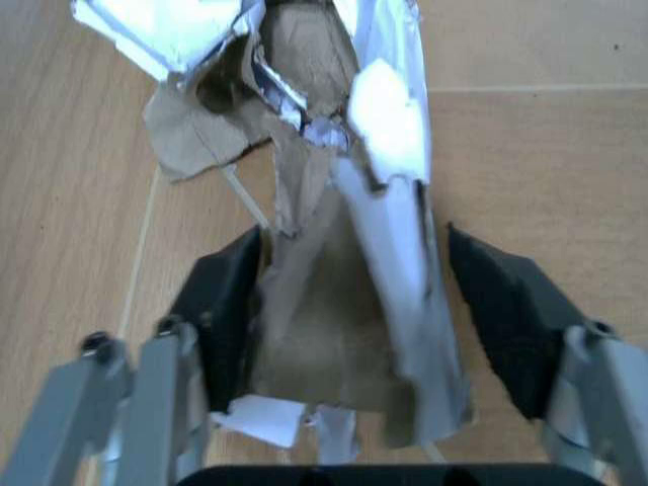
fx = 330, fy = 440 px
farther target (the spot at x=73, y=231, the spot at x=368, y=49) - the spot at x=73, y=231
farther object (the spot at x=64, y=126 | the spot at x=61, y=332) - the spot at x=64, y=126
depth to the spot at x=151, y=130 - 6.7 in
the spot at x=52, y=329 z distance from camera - 5.5 in
